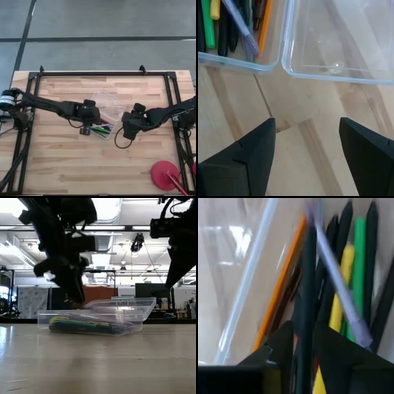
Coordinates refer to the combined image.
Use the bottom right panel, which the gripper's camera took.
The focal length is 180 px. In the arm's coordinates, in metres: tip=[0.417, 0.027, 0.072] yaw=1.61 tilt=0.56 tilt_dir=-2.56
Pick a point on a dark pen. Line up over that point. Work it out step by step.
Dark pen: pixel (306, 296)
Spot straight below the gripper: (320, 325)
Error right in the picture: about -0.006 m
Error up in the picture: about 0.025 m
Picture right, in the arm's axes = (cos(yaw), sin(yaw)) = (cos(1.61), sin(1.61)) = (-0.039, 0.999)
Picture up, in the arm's axes = (-sin(yaw), cos(yaw)) = (-0.999, -0.039)
Move = error right * picture right + error up * picture up = -0.006 * (-0.039, 0.999) + 0.025 * (-0.999, -0.039) = (-0.025, -0.007) m
Target = tip + move = (0.417, 0.027) + (-0.025, -0.007) = (0.392, 0.020) m
Distance to move = sqrt((-0.025)^2 + (-0.007)^2) = 0.026 m
Already lined up (within 0.02 m)? 0.026 >= 0.02, so no
